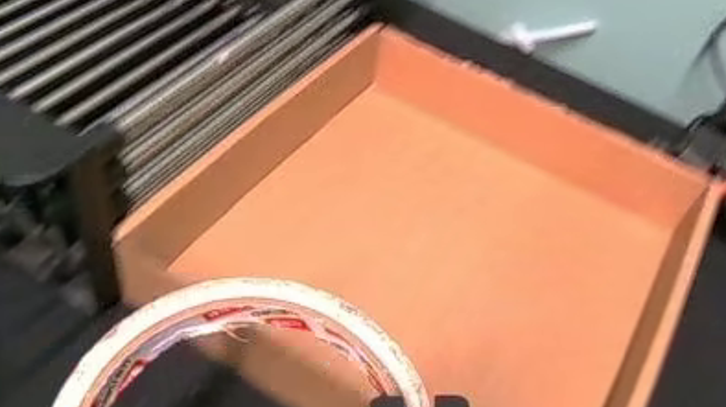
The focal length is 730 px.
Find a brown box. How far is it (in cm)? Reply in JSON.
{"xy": [513, 238], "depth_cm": 35.9}
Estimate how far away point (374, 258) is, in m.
0.337
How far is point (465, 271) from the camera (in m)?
0.339
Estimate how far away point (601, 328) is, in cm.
32.7
